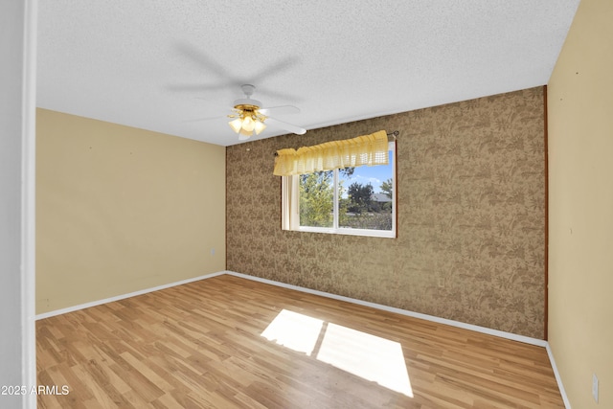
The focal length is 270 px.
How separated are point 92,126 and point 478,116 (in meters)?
4.51

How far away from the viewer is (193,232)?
14.9ft

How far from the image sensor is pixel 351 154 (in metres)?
3.45

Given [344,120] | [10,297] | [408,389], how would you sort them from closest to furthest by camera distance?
[10,297]
[408,389]
[344,120]

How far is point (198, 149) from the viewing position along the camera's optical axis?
4.61 meters

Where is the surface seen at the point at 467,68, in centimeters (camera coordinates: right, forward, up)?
(130, 217, 109)

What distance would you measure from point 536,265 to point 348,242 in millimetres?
1907

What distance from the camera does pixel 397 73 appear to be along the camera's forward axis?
2.25 m

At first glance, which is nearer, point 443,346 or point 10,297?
point 10,297

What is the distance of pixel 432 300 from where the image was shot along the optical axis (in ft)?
9.71

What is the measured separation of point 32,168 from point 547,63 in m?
3.01

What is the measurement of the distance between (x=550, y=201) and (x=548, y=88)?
3.27 ft

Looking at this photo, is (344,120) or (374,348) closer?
(374,348)

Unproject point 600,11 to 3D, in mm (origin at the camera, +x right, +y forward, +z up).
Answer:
(1386, 1275, 909)

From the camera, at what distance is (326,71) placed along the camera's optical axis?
2219mm

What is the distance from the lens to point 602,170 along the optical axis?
127cm

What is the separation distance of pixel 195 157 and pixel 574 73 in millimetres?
4565

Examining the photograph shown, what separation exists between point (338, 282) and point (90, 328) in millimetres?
2804

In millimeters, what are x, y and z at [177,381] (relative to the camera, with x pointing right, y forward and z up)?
(-939, 1969, -1292)

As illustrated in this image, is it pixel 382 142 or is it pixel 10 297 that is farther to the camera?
pixel 382 142

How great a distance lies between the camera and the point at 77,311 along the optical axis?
10.5 ft

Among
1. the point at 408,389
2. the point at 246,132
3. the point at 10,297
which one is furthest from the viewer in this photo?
the point at 246,132

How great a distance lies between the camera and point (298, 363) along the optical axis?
220 cm
